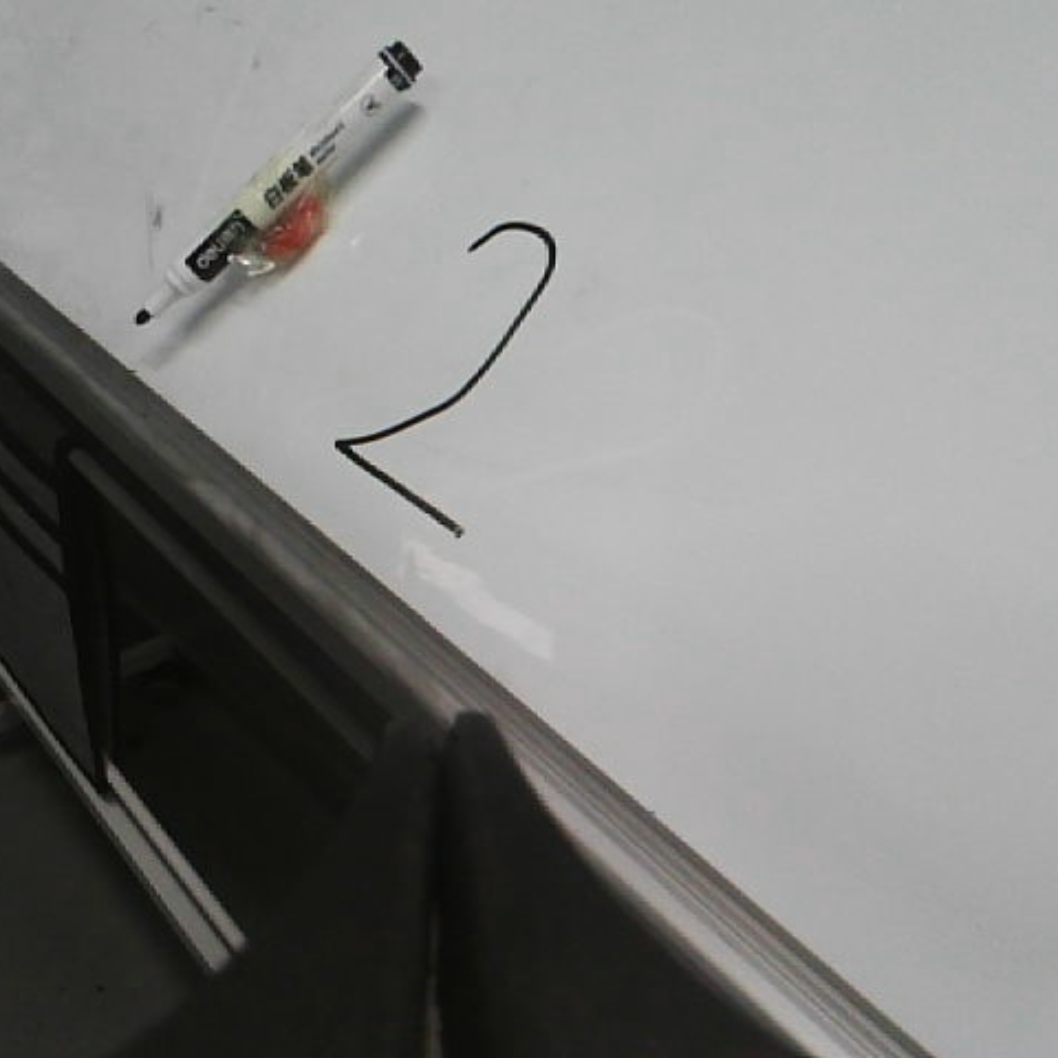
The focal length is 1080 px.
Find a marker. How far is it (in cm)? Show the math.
Position in the image: (333, 137)
Edges: (140, 322), (412, 55)
Size in the image = √((412 − 140)² + (322 − 55)²) = 381 px
True size ≈ 14.5 cm
Depth = focal length × true size ÷ size in the image = 1080 × 14.5 ÷ 381 = 41.1 cm
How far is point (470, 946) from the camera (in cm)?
7.8
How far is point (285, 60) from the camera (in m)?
0.436
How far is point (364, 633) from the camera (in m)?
0.314
